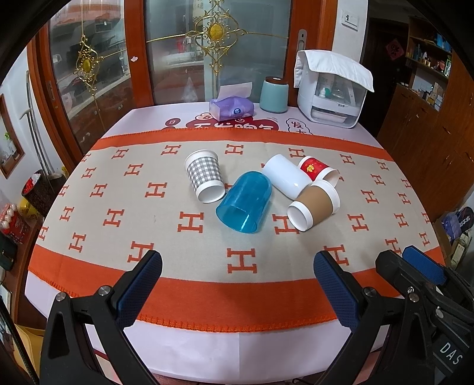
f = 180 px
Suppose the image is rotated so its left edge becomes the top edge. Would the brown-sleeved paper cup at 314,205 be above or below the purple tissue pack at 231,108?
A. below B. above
A. below
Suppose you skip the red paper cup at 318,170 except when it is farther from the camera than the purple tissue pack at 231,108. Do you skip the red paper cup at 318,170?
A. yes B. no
A. yes
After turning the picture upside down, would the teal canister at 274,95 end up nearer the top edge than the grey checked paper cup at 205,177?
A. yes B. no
B. no
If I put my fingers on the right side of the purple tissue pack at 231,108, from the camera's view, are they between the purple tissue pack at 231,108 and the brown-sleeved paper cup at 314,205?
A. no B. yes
B. yes
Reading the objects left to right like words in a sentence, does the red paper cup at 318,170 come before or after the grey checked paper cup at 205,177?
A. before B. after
B. after
